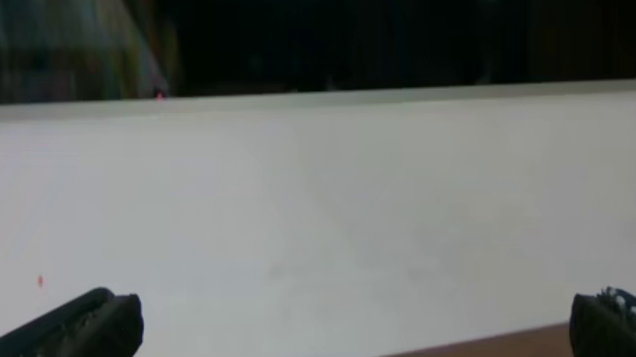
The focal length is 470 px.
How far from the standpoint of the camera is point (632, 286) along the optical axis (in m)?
0.741

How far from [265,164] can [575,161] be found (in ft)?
1.553

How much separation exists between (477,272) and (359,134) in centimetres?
27.3

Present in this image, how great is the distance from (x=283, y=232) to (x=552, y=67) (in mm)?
487

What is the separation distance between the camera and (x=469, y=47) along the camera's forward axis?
682 millimetres

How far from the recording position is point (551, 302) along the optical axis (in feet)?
2.355

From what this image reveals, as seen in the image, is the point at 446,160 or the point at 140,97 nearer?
the point at 140,97

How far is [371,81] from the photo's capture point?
666 millimetres

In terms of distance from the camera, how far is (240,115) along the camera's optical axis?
0.610m

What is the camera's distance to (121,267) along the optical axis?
609 mm

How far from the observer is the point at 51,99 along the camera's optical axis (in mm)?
605

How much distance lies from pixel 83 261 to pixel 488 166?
1.805 feet

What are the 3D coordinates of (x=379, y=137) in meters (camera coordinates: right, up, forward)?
(0.086, 0.057, 0.642)

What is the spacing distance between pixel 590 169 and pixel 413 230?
30.6cm

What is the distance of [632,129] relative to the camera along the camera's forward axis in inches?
27.86

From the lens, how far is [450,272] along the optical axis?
0.683 metres

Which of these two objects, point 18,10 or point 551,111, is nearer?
point 18,10

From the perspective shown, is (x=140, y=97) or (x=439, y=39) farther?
(x=439, y=39)

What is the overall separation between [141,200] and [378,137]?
1.025ft

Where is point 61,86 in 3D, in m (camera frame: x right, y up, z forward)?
(-0.316, 0.115, 0.606)

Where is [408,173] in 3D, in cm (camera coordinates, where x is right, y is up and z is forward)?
(12.8, 0.8, 65.4)
